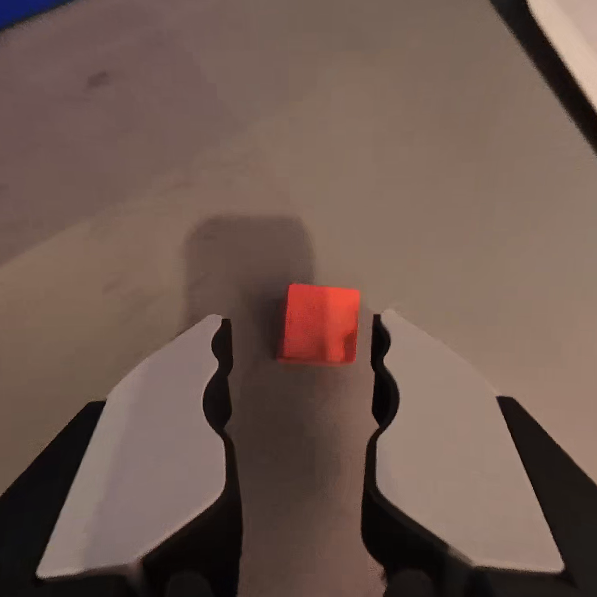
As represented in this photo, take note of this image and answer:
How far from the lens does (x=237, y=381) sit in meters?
0.16

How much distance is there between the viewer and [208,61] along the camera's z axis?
190 millimetres

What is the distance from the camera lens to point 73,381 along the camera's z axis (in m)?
0.15

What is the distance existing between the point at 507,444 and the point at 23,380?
0.15 meters

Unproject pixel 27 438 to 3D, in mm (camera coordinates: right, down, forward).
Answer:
(-94, 49, 148)

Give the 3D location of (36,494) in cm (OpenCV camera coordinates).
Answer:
(-4.4, 3.3, 7.1)

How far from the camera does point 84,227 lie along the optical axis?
0.17 metres

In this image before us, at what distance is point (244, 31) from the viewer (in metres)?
0.20

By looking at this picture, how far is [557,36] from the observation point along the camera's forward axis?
212 mm

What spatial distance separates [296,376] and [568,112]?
17.6 cm

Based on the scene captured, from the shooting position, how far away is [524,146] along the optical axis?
0.664 ft

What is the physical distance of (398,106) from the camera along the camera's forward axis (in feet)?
0.65

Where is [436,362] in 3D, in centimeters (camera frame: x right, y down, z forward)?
(3.3, 1.6, 10.4)

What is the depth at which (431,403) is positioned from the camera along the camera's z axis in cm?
9.0
